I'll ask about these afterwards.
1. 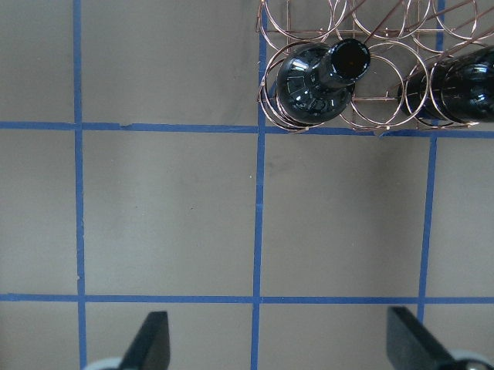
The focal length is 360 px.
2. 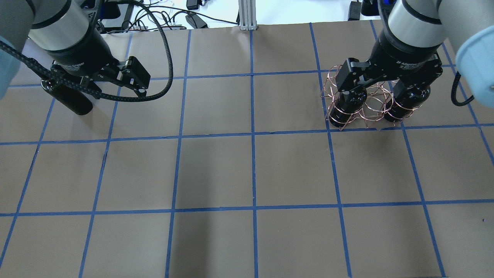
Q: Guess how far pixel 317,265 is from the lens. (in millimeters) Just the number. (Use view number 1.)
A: 503
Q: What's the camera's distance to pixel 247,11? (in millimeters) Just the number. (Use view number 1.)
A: 466
